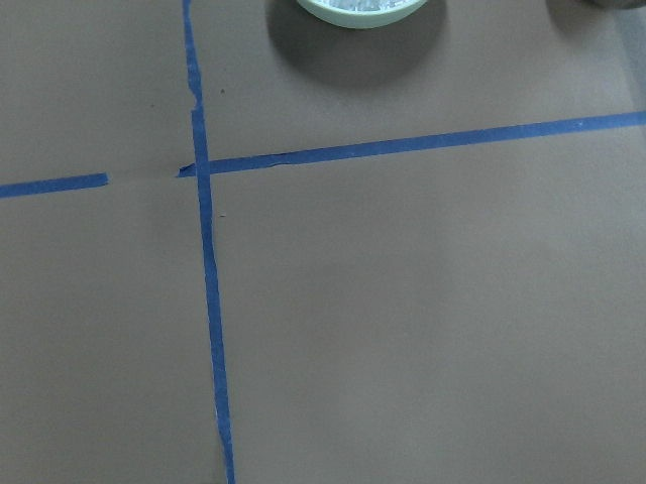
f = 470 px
The distance separating the surface at (89, 292) and the surface at (409, 318) is roughly 23.6 centimeters.
The distance separating the surface at (229, 151) and the surface at (321, 193) is roughly 7.6 centimeters.
The distance separating the surface at (56, 109) and the surface at (204, 400) is roughly 24.7 centimeters.
From where the picture was taken, the surface at (89, 292) is about 34.6 centimeters away.
The surface at (409, 318) appears at a camera distance of 33.9 centimeters.
